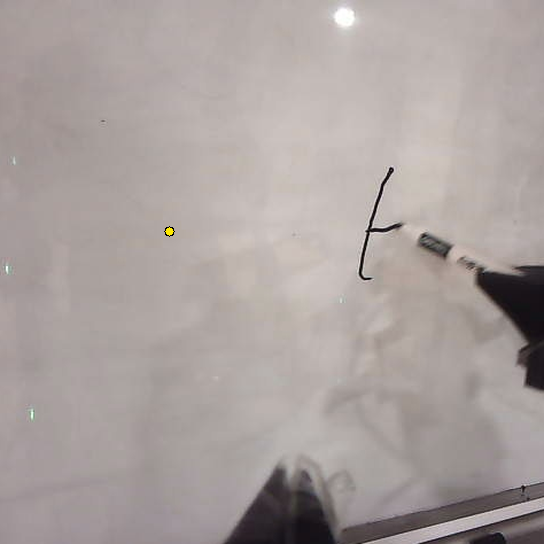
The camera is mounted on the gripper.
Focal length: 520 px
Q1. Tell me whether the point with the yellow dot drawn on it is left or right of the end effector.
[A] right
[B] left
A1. [B] left

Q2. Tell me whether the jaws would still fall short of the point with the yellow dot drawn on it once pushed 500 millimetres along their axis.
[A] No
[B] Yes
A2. [A] No

